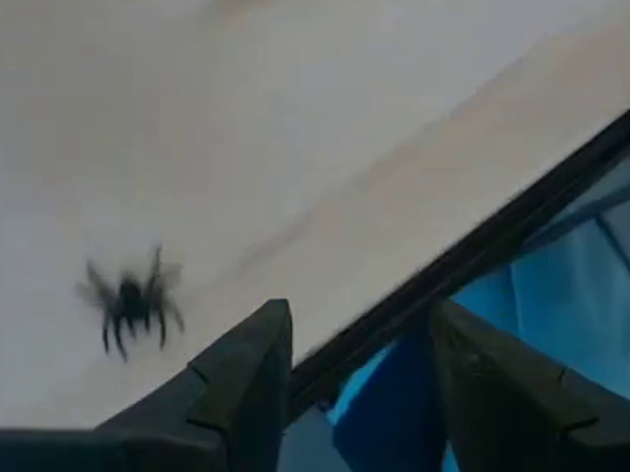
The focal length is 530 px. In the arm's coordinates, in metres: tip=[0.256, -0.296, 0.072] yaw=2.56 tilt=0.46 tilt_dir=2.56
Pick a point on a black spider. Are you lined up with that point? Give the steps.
Black spider: at (140, 299)
Going straight down, the gripper lands at: (242, 220)
Offset right in the picture: about -0.036 m
Offset up in the picture: about -0.022 m
Picture right, in the arm's axes = (cos(yaw), sin(yaw)) = (cos(2.56), sin(2.56)) = (-0.836, 0.549)
Picture up, in the arm's axes = (-sin(yaw), cos(yaw)) = (-0.549, -0.836)
Move = offset right * picture right + offset up * picture up = -0.036 * (-0.836, 0.549) + (-0.022) * (-0.549, -0.836) = (0.042, -0.001) m
New position = tip + move = (0.256, -0.296) + (0.042, -0.001) = (0.298, -0.297) m
Length of the move = sqrt(0.042^2 + (-0.001)^2) = 0.042 m
Lined up (within 0.02 m)? 0.042 >= 0.02, so no
